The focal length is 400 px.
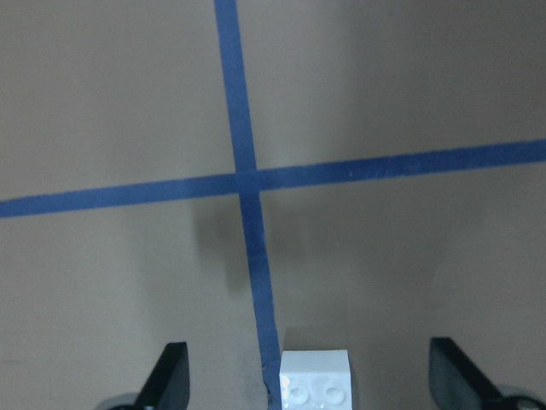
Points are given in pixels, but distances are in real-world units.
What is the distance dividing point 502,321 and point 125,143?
0.20 metres

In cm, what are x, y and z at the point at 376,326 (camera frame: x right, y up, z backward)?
(4.9, -5.8, -19.0)

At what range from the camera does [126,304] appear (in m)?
0.20

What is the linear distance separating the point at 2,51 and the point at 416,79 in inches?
7.55

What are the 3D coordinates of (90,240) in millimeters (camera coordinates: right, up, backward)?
(-93, -17, -198)

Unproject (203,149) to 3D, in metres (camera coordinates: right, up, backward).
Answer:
(-0.033, 0.027, -0.185)

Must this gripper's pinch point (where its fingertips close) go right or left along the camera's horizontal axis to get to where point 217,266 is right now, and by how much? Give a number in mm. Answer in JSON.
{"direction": "left", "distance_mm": 41}

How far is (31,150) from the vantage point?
0.19 m

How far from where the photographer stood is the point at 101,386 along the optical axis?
21.2 cm

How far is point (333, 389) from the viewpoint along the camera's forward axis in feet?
0.58

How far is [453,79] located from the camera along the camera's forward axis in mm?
168

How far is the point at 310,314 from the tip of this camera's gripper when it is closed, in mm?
33

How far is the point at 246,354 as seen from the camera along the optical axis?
20.0 centimetres

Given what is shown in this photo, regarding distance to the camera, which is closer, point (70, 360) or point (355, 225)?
point (355, 225)

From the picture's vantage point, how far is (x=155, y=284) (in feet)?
0.65

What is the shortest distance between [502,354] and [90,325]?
20.5cm

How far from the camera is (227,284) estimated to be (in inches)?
7.66

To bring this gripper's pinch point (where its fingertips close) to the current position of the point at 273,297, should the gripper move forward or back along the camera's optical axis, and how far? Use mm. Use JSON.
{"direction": "forward", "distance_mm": 33}

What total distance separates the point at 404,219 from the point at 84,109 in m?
0.16

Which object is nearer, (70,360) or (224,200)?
(224,200)

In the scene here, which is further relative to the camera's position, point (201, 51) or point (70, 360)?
point (70, 360)

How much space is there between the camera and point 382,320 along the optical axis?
18.9 cm

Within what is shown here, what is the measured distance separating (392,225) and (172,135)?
11.0 cm

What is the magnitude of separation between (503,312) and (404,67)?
0.12 meters

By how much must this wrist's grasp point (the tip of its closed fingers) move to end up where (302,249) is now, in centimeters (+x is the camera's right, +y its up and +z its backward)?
(0.0, 3.7, -2.7)
